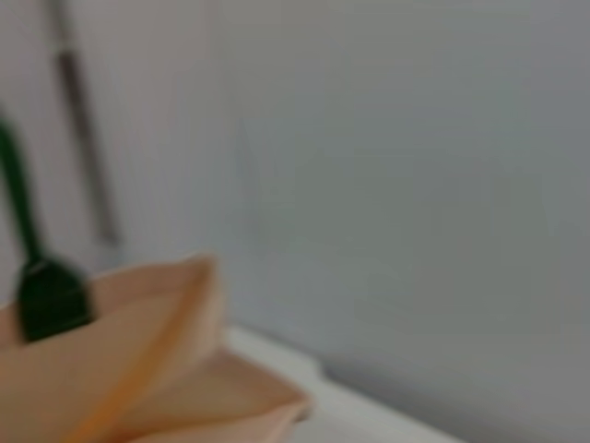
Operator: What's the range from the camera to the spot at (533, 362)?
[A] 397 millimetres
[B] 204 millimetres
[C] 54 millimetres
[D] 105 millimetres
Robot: A
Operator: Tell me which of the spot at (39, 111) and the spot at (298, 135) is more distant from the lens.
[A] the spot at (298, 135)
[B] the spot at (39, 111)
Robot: B
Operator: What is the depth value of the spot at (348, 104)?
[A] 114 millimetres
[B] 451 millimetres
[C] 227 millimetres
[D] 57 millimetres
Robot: B
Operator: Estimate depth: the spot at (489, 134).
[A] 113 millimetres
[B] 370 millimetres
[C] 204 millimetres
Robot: B
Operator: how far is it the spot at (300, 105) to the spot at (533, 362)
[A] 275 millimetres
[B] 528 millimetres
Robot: A
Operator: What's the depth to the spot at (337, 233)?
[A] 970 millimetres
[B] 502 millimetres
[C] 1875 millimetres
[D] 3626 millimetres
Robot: B
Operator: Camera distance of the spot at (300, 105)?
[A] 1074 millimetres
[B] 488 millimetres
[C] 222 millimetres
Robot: B
